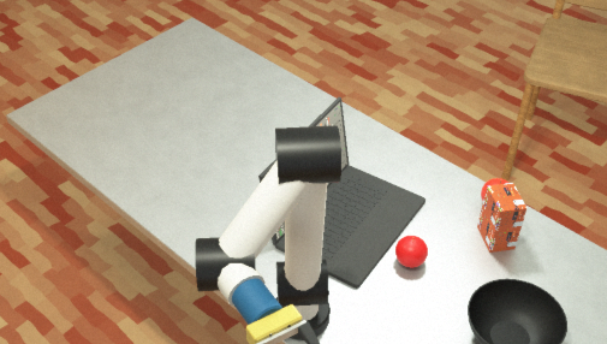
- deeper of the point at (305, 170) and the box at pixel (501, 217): the box at pixel (501, 217)
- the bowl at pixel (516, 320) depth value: 5.4 feet
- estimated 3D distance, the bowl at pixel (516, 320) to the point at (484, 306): 0.2 feet
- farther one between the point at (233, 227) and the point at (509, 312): the point at (509, 312)
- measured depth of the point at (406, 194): 6.3 feet
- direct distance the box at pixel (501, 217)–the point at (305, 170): 2.1 feet
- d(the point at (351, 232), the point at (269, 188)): 1.9 feet
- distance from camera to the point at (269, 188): 4.1 feet
